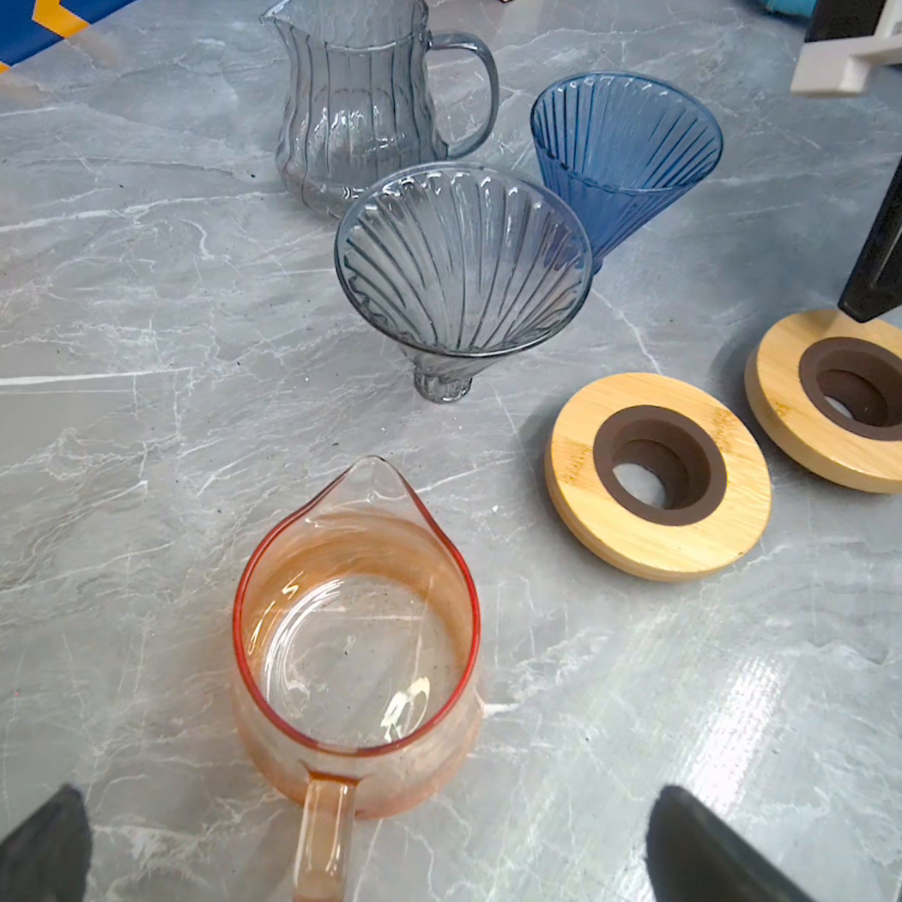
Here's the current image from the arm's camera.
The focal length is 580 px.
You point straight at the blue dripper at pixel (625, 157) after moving 15 centimeters to the right and 10 centimeters up.
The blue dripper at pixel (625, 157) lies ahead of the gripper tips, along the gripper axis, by 31 centimeters.
